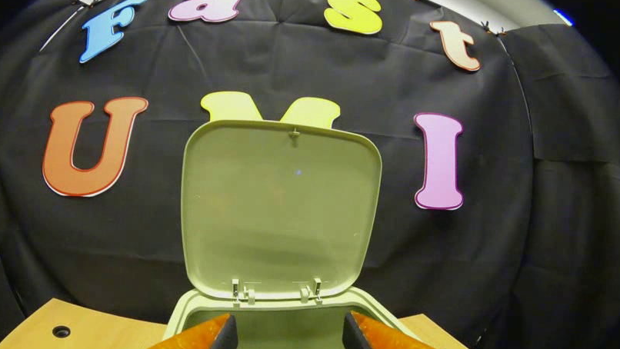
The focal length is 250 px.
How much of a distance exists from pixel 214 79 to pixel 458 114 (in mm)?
677

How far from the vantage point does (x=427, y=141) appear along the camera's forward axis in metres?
0.594

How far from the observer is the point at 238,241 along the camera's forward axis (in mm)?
201

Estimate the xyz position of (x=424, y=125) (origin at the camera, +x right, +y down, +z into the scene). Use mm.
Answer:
(303, -159, 600)

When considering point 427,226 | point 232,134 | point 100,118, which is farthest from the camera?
point 427,226

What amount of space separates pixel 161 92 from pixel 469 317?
114.2 cm

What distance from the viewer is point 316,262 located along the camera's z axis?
221 mm

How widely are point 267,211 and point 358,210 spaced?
8.6 cm

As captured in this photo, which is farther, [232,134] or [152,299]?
[152,299]

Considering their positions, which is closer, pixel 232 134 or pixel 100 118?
pixel 232 134

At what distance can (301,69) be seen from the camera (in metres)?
0.599

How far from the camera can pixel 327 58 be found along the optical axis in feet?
2.018

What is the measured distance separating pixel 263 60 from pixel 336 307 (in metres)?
0.634

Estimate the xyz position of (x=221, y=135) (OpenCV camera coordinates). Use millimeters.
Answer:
(-71, -38, 190)

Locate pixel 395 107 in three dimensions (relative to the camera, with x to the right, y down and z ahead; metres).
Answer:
(0.226, -0.212, 0.614)

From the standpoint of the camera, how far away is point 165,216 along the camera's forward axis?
466 millimetres

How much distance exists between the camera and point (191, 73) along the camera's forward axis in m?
0.517

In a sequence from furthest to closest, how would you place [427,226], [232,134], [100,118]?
[427,226] → [100,118] → [232,134]

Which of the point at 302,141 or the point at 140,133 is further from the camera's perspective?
the point at 140,133

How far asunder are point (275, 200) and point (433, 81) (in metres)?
0.695

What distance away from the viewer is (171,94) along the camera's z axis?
0.497 metres

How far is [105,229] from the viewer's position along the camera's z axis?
1.324ft

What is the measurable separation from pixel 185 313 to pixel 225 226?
0.097 m
